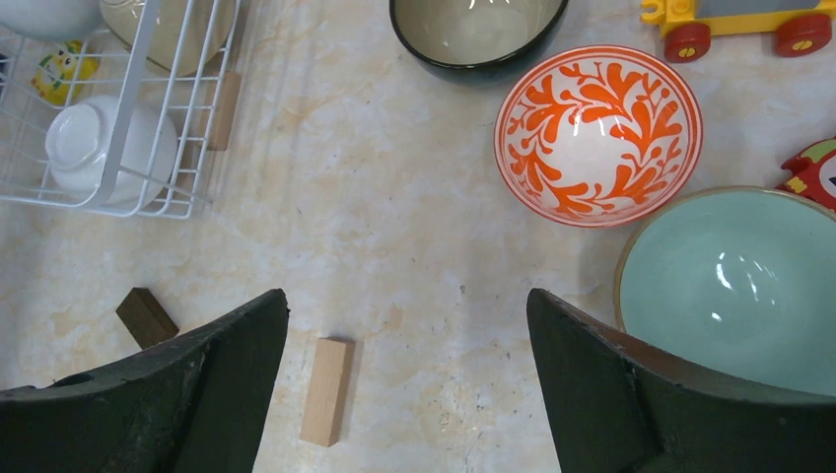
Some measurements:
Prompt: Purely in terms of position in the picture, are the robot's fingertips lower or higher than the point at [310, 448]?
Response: higher

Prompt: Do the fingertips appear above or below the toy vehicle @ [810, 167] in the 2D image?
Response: below

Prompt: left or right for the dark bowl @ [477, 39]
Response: right

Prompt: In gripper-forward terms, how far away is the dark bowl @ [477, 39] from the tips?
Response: 25.6 centimetres

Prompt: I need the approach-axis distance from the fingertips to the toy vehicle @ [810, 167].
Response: 11.3 centimetres

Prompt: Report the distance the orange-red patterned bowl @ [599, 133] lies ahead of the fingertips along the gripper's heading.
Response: 16.3 centimetres

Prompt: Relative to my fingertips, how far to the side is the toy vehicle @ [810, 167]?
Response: 23.7 centimetres right

